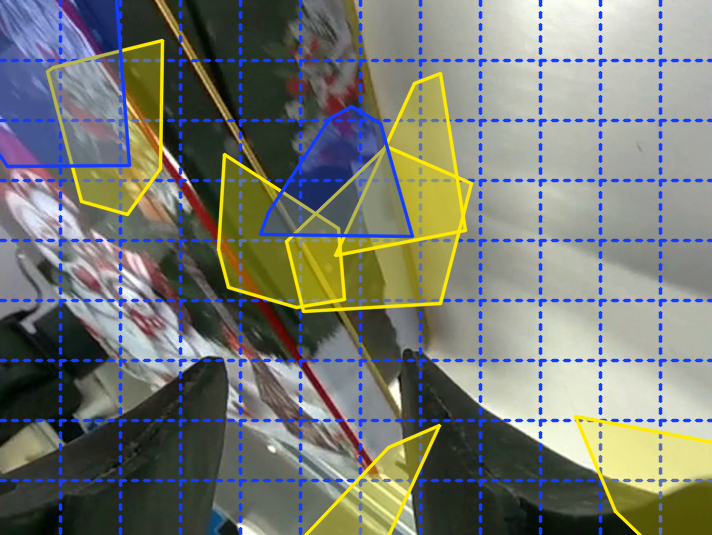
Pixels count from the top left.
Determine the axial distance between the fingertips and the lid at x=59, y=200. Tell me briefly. About 6.7 cm along the axis.
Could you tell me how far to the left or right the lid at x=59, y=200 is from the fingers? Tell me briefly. Probably 8.1 cm left.
